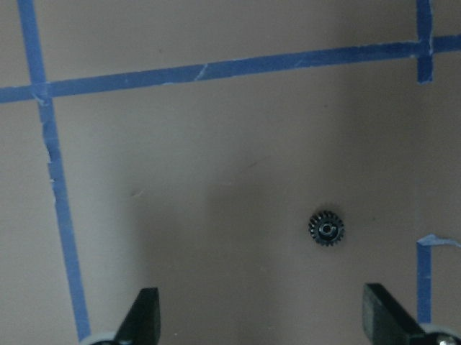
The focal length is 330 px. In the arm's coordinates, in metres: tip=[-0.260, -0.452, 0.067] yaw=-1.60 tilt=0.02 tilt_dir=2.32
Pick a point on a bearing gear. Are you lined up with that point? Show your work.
Bearing gear: at (325, 224)
Going straight down, the gripper lands at: (252, 246)
Gap right in the picture ≈ 0.049 m
Gap up in the picture ≈ 0.015 m
Picture right, in the arm's axes = (cos(yaw), sin(yaw)) = (cos(-1.60), sin(-1.60)) = (-0.029, -1.000)
Picture up, in the arm's axes = (-sin(yaw), cos(yaw)) = (1.000, -0.029)
Move = gap right × picture right + gap up × picture up = 0.049 × (-0.029, -1.000) + 0.015 × (1.000, -0.029) = (0.014, -0.049) m
New position = tip + move = (-0.260, -0.452) + (0.014, -0.049) = (-0.246, -0.501) m
Distance to move = √(0.014² + (-0.049)²) = 0.051 m
Lined up (within 0.02 m)? 0.051 ≥ 0.02, so no
